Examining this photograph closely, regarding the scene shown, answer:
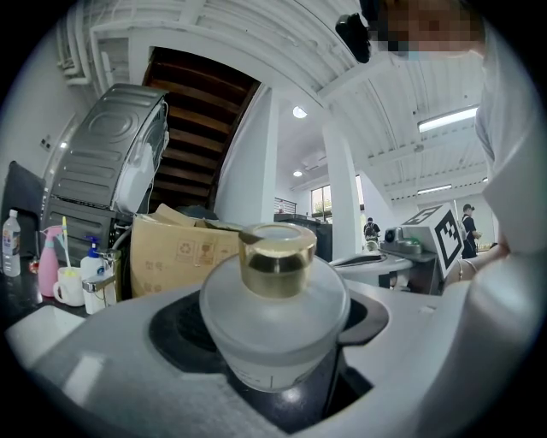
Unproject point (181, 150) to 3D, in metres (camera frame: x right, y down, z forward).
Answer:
(-1.295, -0.940, 1.474)

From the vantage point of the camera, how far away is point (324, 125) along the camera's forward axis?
1.52 meters

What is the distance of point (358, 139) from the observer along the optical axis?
6.395ft

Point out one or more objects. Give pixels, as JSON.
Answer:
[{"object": "bottle", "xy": [274, 316]}]

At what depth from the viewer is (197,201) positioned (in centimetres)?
214.6

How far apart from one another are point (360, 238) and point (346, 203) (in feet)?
1.26

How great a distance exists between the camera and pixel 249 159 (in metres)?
1.15

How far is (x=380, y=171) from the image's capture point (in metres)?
2.78

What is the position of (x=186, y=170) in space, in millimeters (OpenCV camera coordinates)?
(-1335, -723, 1705)

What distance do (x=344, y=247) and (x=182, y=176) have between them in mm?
2325

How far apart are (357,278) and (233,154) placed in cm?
212.3

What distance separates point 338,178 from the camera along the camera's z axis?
1.32 metres

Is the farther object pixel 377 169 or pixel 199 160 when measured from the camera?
pixel 377 169

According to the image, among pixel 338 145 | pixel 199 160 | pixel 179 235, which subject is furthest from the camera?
pixel 199 160

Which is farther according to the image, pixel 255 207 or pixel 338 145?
pixel 338 145

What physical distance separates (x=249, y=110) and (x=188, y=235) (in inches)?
82.49

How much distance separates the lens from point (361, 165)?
7.976 ft

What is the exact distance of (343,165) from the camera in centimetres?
127.7
